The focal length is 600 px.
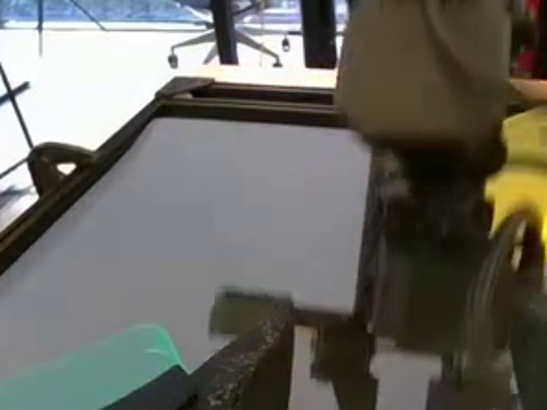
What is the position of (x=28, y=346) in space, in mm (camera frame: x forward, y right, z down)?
(467, -182, 106)

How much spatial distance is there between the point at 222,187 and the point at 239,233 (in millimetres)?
82

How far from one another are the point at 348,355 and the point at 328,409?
0.148m

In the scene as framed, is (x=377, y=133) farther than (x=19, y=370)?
No

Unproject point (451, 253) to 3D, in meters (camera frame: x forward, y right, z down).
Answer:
(0.210, 0.064, 0.018)

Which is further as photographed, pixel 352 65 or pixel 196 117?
pixel 196 117

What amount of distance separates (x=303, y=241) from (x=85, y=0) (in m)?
3.496

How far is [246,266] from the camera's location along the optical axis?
20.19 inches

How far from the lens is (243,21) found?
108.37 inches

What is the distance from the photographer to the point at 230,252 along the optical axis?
20.96 inches

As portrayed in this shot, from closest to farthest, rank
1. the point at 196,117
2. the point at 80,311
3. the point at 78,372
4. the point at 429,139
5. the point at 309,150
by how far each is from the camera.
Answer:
the point at 429,139 < the point at 78,372 < the point at 80,311 < the point at 309,150 < the point at 196,117

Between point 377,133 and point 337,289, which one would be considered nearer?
point 377,133

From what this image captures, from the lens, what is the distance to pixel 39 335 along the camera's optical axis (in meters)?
0.475

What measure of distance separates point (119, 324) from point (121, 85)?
8.840 feet

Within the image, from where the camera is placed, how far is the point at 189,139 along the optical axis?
28.19 inches

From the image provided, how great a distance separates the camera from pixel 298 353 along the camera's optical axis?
0.426m

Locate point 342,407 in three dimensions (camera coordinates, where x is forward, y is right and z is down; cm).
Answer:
(25.6, 3.0, 8.8)

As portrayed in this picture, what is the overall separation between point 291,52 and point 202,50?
2.379 feet

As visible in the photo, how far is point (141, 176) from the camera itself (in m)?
0.654

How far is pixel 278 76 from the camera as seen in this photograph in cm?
82.9

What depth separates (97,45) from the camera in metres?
3.538

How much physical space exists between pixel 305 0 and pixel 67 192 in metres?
1.781

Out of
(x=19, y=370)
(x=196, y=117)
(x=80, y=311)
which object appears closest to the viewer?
(x=19, y=370)
